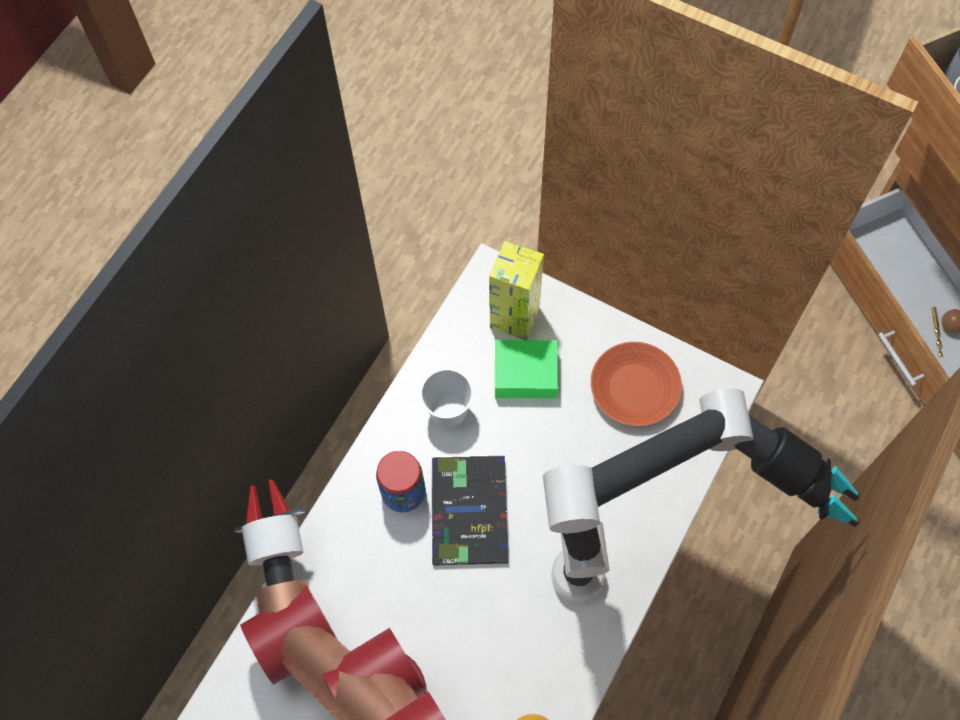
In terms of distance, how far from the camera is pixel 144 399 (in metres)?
1.761

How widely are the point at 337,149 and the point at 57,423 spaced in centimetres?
68.3

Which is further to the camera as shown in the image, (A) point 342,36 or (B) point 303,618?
(A) point 342,36

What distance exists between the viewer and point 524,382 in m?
1.902

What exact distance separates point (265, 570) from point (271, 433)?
25.17 inches

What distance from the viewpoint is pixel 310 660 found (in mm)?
1605

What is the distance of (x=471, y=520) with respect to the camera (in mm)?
1842

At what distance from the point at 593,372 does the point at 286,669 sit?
674mm

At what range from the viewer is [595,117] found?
2.022 meters

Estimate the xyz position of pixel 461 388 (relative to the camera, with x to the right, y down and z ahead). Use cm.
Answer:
(-3.0, 4.6, 190.4)

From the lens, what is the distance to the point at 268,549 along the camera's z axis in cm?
169.6

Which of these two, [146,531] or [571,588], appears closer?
[571,588]

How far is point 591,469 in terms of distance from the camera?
143.3 cm

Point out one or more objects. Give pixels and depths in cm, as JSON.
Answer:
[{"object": "book", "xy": [469, 510], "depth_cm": 184.8}, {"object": "box", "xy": [526, 369], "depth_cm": 191.1}]

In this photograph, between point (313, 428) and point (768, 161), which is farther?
point (313, 428)

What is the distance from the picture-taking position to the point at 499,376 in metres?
1.907

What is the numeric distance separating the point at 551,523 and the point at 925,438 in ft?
1.879

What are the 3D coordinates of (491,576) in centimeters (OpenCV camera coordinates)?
(1.8, 33.4, 182.0)
